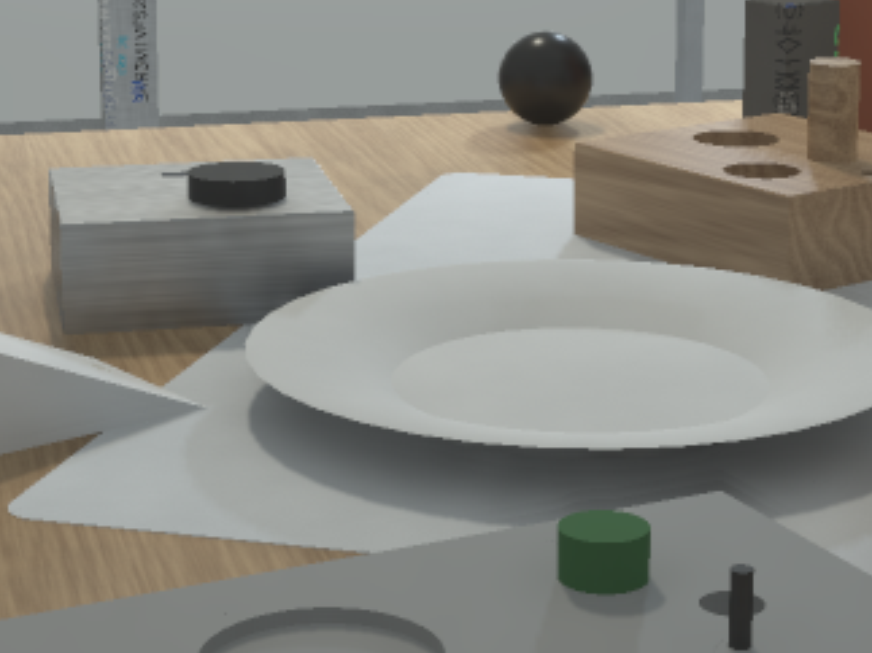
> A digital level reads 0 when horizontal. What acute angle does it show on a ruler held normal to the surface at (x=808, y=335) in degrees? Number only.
76
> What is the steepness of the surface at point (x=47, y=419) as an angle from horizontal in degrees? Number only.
90
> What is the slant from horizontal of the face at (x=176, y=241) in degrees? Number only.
90
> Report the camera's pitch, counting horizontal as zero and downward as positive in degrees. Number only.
16
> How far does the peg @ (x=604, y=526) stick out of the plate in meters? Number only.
0.010
